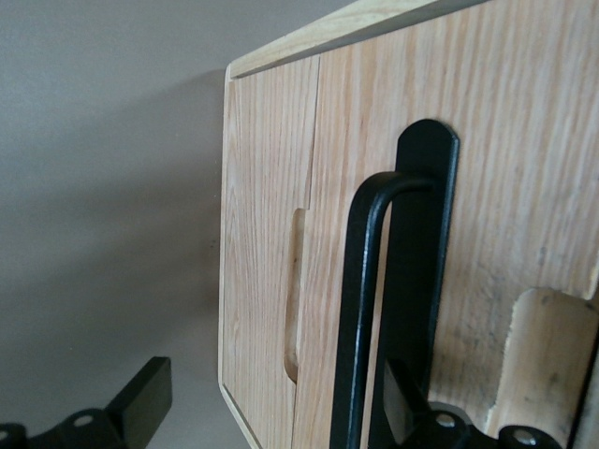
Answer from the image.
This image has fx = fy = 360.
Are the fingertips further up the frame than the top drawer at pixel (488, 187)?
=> No.
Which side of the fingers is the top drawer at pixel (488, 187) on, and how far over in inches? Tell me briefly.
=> About 3.0 inches right.
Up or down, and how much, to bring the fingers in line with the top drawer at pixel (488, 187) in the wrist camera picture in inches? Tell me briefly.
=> 2.8 inches up in the wrist view.
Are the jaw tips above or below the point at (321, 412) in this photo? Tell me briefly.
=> In the photo, the jaw tips are above the point at (321, 412).
